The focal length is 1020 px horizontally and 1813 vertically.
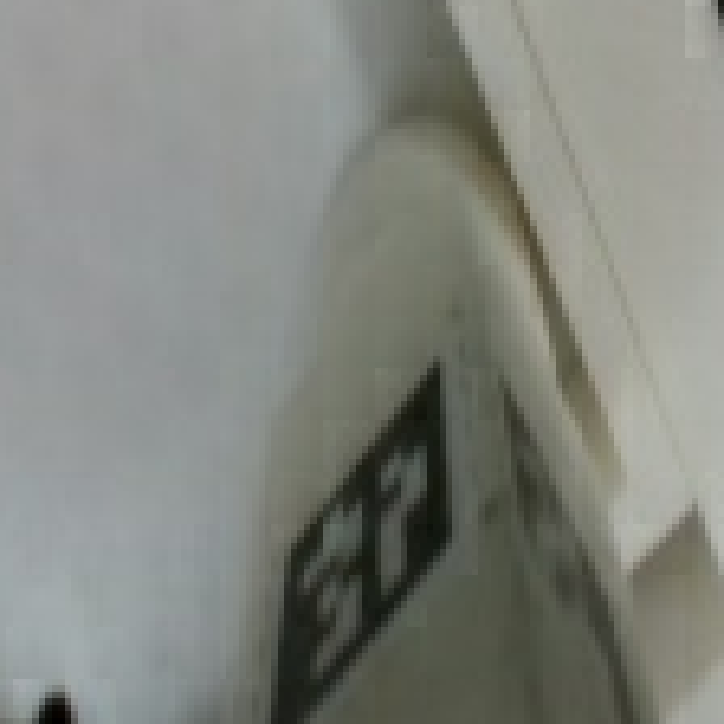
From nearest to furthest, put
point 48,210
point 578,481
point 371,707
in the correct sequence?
point 371,707 → point 578,481 → point 48,210

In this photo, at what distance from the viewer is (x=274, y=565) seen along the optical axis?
0.356 feet

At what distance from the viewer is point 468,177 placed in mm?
138

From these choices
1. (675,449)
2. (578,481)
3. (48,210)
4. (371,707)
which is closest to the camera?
(371,707)

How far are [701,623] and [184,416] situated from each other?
0.081 meters

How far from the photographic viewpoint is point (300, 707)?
3.48 inches

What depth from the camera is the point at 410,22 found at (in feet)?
0.499

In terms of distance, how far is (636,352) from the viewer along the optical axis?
0.134m

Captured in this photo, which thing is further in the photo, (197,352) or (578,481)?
(197,352)

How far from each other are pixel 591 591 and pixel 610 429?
0.040m

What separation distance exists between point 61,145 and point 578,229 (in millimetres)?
78

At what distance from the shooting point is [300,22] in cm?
15.2

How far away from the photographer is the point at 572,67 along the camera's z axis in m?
0.126

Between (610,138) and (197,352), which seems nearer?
(610,138)

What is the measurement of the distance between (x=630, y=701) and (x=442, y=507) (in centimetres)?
2.2

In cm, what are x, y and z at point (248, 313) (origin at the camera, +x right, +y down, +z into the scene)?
(-1.8, -0.4, 16.2)

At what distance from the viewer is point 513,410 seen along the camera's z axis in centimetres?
9.5

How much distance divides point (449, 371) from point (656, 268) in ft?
0.143

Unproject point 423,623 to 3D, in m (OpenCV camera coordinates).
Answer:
(0.005, 0.012, 0.081)

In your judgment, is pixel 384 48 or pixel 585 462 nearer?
pixel 585 462

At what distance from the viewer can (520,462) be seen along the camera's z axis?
8.8cm

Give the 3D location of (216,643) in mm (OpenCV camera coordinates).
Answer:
(-24, 26, 173)
